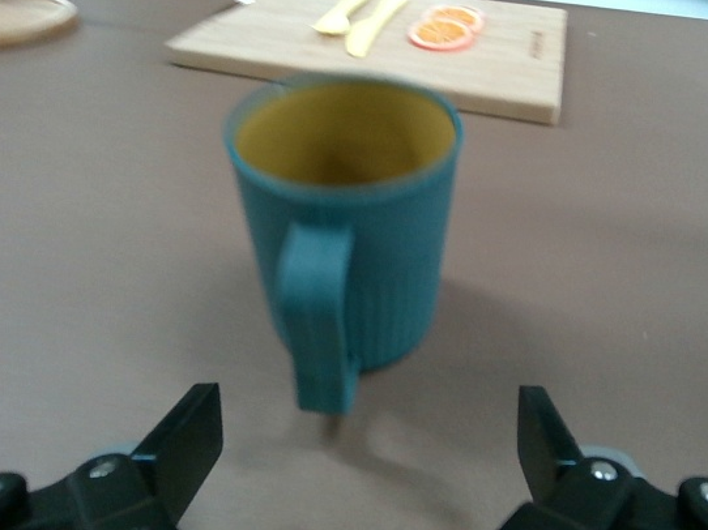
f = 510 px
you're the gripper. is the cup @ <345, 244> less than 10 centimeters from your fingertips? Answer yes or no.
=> Yes.
